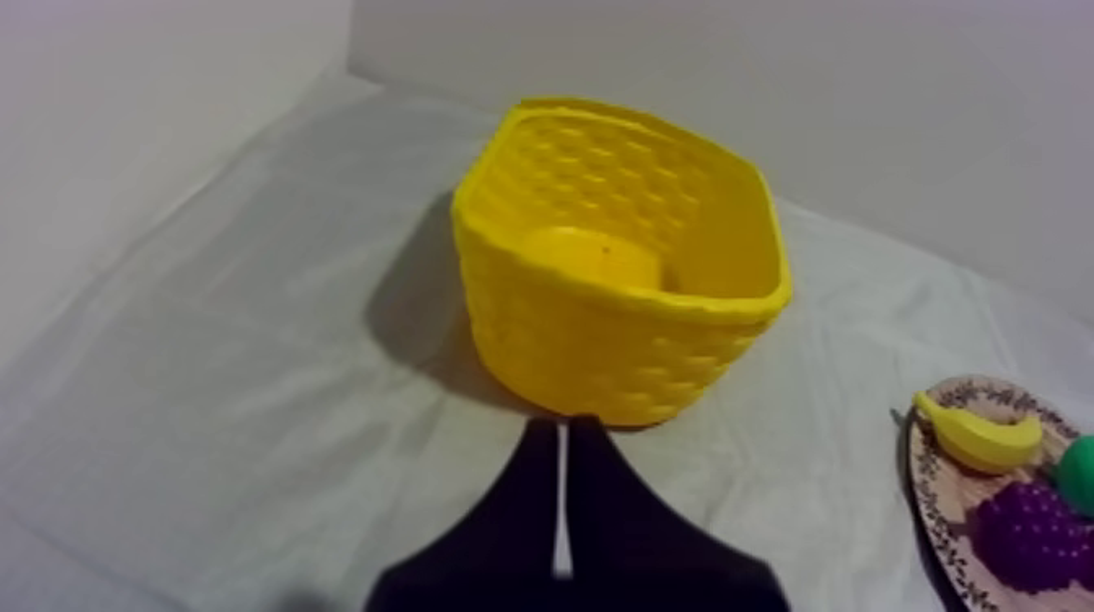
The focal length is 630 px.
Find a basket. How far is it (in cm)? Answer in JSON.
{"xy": [635, 259], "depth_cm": 51.4}
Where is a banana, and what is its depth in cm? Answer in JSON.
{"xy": [993, 446], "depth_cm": 37.6}
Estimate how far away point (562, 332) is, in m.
0.322
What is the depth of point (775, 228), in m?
0.379
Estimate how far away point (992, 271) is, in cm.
66.4
